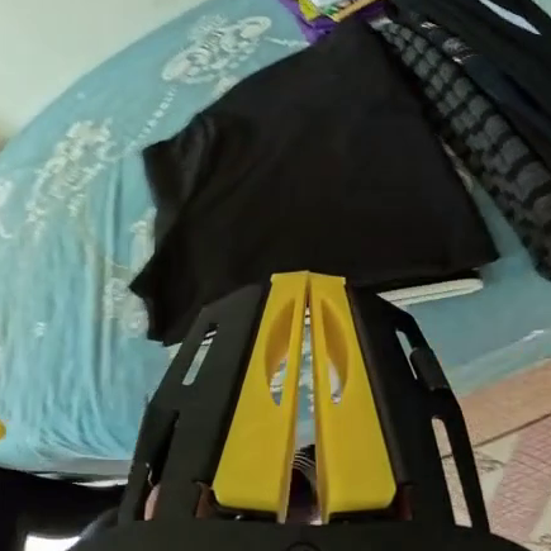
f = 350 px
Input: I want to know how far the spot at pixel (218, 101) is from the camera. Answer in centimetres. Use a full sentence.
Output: The spot at pixel (218, 101) has a depth from the camera of 47.9 centimetres.
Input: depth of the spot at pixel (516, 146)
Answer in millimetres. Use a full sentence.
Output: The distance from the camera to the spot at pixel (516, 146) is 238 millimetres.
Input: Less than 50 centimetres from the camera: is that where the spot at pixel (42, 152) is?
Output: no
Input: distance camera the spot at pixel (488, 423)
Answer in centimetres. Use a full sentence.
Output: The range from the camera to the spot at pixel (488, 423) is 69.1 centimetres.
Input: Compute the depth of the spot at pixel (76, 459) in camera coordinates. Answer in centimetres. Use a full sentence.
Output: From the lens, the spot at pixel (76, 459) is about 46.6 centimetres away.
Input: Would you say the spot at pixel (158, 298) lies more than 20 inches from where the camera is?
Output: no
